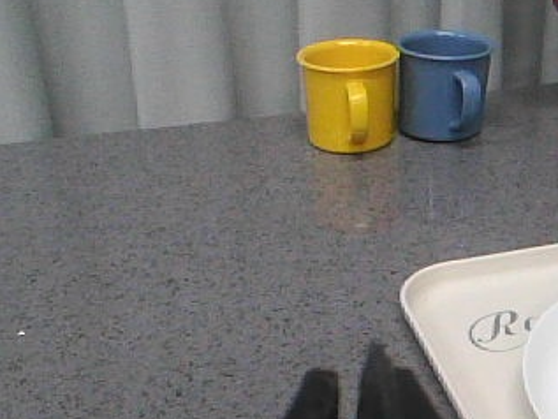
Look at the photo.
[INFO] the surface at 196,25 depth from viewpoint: 694 mm
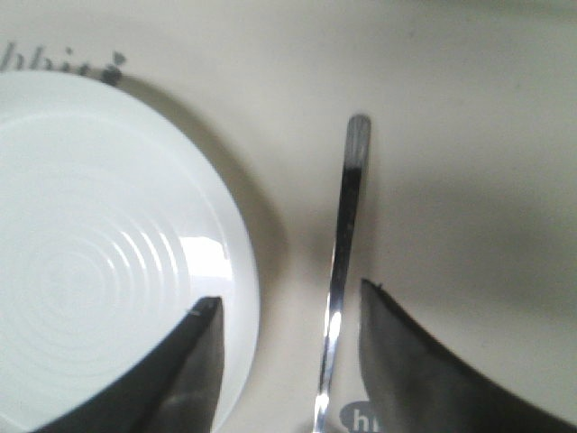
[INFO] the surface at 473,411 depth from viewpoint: 65 mm
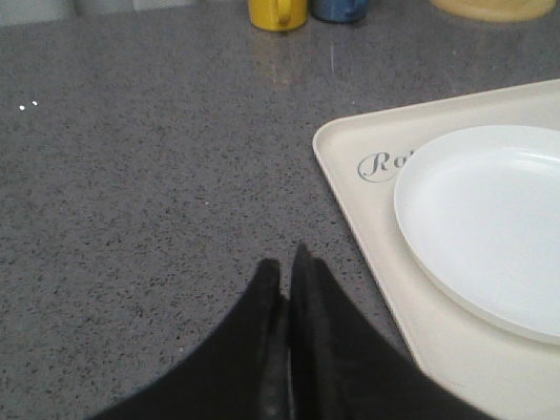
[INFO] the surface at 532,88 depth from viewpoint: 445 mm
